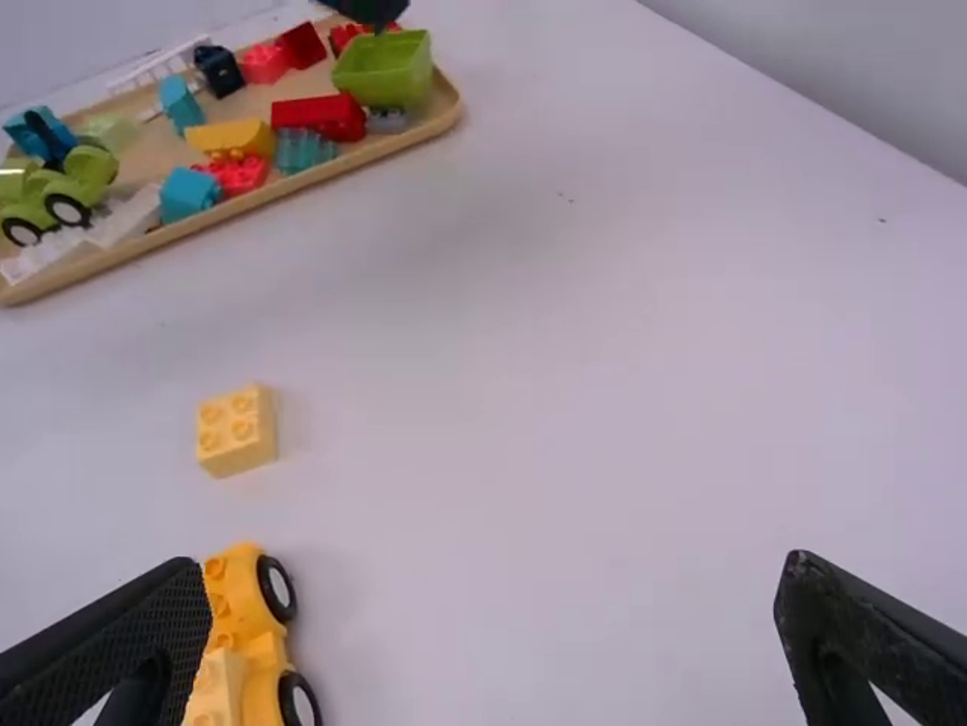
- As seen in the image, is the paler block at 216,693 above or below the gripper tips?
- below
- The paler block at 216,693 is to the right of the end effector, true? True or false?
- false
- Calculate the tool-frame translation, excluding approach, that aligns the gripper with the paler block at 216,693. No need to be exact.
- left 9 centimeters, down 10 centimeters
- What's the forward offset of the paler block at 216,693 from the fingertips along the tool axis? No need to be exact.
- 5 centimeters
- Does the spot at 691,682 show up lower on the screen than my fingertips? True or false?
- true
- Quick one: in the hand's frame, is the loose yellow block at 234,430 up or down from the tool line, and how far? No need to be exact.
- down 7 centimeters
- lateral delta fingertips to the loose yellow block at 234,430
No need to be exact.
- left 12 centimeters
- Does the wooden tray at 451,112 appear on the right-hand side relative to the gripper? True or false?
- false
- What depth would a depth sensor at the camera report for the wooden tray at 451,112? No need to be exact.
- 44 centimeters
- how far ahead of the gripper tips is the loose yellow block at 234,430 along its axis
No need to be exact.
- 17 centimeters
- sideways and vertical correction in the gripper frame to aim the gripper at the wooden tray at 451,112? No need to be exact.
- left 3 centimeters, up 5 centimeters
